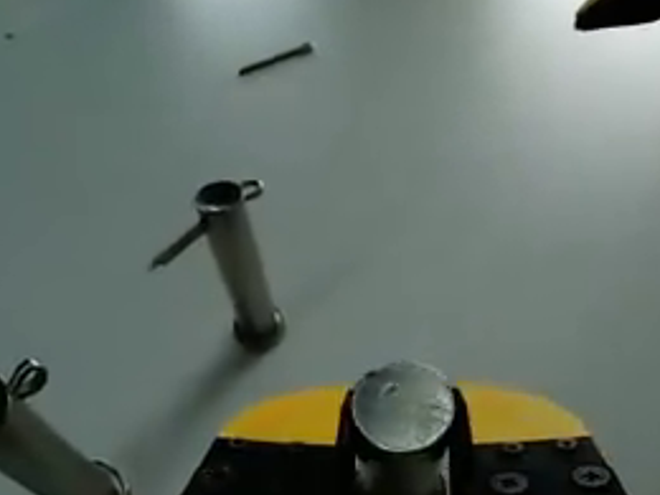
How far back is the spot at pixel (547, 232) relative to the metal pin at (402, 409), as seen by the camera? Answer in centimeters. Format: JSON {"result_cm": 11.0}
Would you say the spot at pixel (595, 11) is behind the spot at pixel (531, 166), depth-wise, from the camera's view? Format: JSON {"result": false}
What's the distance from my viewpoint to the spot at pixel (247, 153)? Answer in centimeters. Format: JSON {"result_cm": 26.1}
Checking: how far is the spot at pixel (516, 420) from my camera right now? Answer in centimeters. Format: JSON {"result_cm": 9.3}
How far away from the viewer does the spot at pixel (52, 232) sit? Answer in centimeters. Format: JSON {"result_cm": 23.1}
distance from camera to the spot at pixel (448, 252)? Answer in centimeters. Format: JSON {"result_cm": 20.8}
